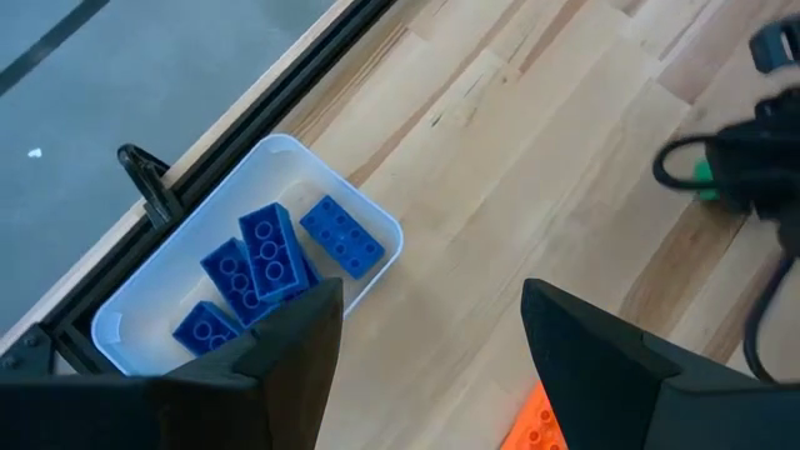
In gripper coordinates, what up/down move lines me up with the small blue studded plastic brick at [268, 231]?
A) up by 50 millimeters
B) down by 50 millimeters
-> B)
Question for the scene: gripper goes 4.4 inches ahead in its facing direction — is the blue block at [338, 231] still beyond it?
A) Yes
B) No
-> A)
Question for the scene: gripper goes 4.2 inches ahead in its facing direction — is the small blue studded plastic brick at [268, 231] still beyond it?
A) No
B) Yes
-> B)
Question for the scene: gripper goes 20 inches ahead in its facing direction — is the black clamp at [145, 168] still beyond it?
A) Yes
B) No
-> B)
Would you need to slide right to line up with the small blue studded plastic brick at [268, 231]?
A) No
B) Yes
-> A)
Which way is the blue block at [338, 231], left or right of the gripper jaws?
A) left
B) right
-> A)
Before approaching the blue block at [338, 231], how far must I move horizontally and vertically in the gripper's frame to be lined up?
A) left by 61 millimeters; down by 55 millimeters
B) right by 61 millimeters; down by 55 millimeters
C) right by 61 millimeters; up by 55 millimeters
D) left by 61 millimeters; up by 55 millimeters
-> A)
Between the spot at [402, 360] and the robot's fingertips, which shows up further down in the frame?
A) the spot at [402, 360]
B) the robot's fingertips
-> A)
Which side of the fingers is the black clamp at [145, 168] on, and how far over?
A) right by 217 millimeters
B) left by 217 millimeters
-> B)
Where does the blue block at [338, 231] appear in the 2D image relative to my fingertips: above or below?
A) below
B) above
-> B)
